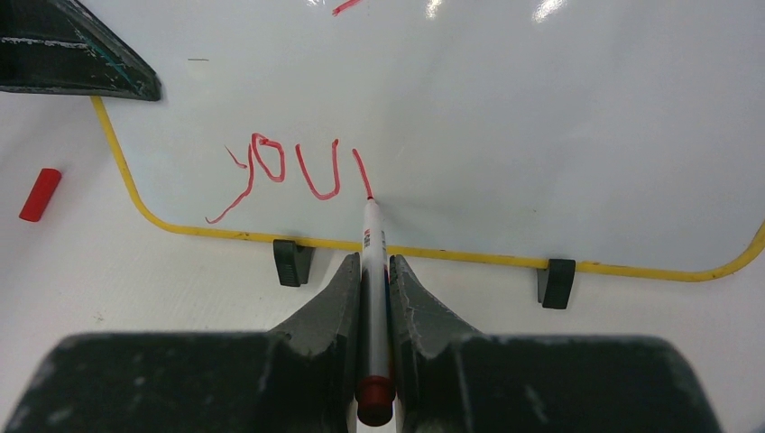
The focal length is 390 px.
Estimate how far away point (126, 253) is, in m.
0.28
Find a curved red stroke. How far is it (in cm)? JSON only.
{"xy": [330, 194], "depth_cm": 22.4}
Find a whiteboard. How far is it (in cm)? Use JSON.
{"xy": [548, 121], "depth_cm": 18.2}
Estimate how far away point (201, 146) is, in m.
0.22
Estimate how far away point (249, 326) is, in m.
0.24
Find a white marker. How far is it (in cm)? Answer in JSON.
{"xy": [375, 388], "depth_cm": 8.3}
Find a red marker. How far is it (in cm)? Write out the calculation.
Pixel: (49, 178)
Edges: (28, 220), (53, 169)
Size in pixels = √((53 − 28)² + (220 − 169)²) = 57 px
Real size ≈ 4.3 cm
Depth = focal length × real size ÷ size in pixels = 390 × 4.3 ÷ 57 = 29.4 cm
